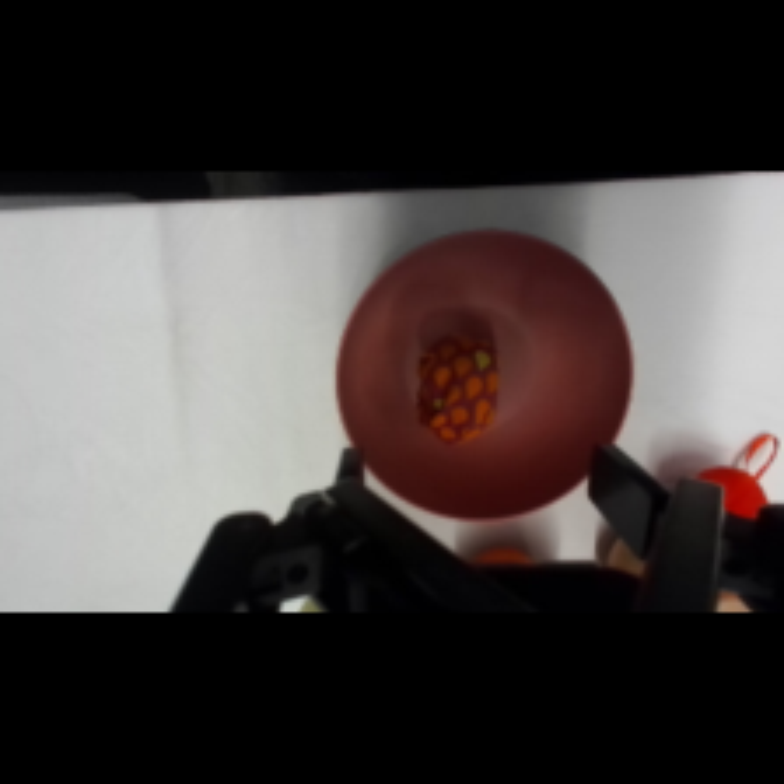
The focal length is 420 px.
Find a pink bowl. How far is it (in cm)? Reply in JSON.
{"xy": [561, 337], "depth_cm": 28.6}
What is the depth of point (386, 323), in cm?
28.5
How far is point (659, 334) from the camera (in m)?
0.298
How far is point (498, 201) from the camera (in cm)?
28.8
